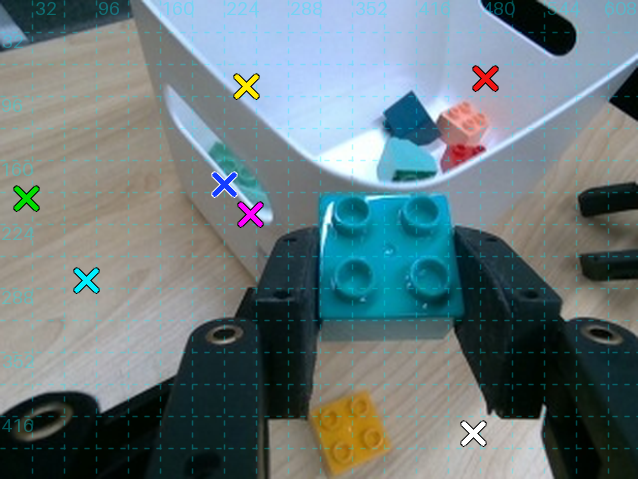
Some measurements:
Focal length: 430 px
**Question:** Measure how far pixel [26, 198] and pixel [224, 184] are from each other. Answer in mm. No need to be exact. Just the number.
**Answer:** 161

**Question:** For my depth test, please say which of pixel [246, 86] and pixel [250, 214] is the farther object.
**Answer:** pixel [246, 86]

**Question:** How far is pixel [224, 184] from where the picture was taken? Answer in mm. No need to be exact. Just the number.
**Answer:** 206

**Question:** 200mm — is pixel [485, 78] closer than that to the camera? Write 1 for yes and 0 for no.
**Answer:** 0

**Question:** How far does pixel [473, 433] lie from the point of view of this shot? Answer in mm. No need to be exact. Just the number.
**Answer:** 236

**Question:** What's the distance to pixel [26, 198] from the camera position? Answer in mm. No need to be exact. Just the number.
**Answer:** 283

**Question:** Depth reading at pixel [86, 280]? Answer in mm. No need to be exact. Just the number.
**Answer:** 258

